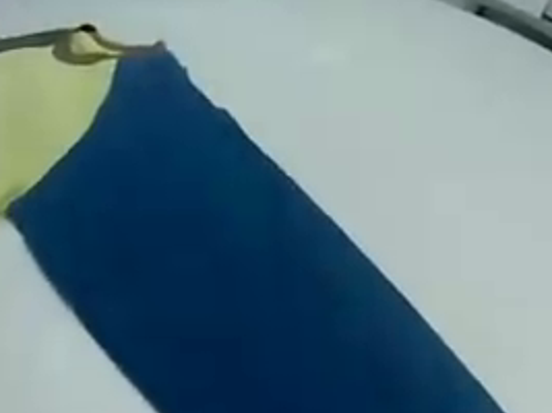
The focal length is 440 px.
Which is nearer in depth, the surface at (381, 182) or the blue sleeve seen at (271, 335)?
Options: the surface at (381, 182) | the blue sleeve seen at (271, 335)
the blue sleeve seen at (271, 335)
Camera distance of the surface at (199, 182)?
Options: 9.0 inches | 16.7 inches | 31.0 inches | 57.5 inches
9.0 inches
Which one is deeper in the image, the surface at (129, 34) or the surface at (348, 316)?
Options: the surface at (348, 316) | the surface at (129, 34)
the surface at (129, 34)
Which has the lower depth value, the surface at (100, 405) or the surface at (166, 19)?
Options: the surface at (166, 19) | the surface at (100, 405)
the surface at (100, 405)
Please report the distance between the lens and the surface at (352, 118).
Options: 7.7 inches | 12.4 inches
12.4 inches
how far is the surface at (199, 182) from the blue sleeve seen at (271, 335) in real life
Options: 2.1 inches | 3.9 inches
3.9 inches
